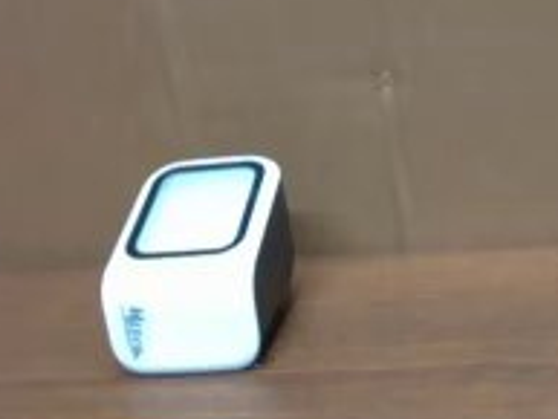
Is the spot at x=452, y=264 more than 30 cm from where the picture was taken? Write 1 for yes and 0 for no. 1
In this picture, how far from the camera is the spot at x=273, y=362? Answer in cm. 54.2
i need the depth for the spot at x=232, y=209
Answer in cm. 56.8
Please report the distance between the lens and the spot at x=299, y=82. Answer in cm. 64.4
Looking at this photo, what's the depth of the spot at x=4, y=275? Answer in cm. 76.0
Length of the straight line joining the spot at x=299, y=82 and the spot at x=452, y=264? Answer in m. 0.159
